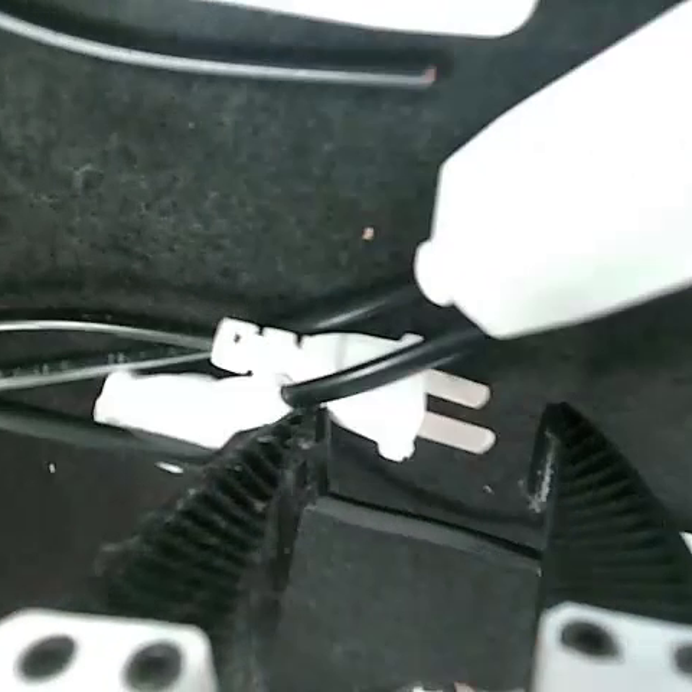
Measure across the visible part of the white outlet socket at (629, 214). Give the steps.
True size ≈ 3.0 cm
Edges: (578, 68), (657, 294)
Size in pixels = sqrt((657 - 578)^2 + (294 - 68)^2) = 239 px
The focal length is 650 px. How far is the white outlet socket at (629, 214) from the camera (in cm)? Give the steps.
Depth = focal length * true size / size in pixels = 650 * 3.0 / 239 = 8.2 cm
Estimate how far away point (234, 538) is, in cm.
9.4
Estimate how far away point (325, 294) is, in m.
0.122
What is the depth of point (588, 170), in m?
0.082
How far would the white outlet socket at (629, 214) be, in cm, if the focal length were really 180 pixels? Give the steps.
Depth = focal length * true size / size in pixels = 180 * 3.0 / 239 = 2.3 cm
